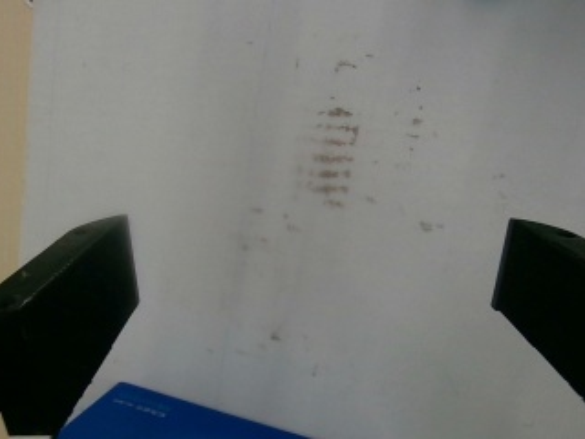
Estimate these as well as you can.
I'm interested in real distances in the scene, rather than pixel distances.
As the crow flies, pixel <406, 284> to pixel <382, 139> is 0.107 metres.
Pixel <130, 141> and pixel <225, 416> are 0.242 metres apart.
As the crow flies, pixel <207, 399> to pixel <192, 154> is 0.207 metres.
